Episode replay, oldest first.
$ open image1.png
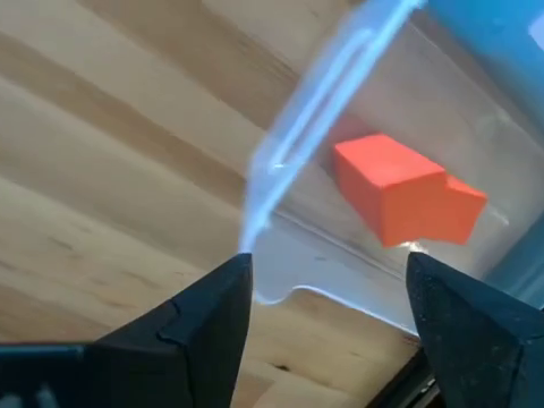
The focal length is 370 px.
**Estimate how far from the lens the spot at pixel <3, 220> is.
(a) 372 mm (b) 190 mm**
b

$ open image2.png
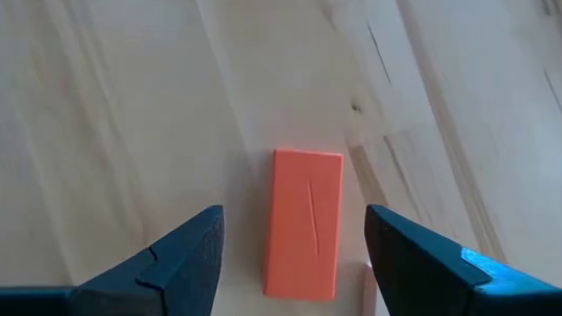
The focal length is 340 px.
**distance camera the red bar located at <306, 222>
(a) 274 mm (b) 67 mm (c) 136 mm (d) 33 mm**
c

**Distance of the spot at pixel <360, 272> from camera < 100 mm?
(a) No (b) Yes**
a

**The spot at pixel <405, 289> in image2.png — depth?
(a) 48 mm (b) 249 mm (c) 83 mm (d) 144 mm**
c

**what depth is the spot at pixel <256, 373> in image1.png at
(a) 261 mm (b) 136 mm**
a

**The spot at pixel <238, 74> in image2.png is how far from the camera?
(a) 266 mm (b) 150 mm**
b

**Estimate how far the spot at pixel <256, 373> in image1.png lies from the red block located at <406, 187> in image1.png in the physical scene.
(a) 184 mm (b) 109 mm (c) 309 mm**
a

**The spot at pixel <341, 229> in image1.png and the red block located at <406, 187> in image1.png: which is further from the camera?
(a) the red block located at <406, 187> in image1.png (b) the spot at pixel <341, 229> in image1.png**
b

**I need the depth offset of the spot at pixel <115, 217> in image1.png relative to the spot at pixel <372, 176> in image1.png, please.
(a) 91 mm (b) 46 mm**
b

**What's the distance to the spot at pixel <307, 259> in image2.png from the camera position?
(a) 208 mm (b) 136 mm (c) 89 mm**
b

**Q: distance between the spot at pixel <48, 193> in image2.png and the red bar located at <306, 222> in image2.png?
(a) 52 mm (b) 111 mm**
b

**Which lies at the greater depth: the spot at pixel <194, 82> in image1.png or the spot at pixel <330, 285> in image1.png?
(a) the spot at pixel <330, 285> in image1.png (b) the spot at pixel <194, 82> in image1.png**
a

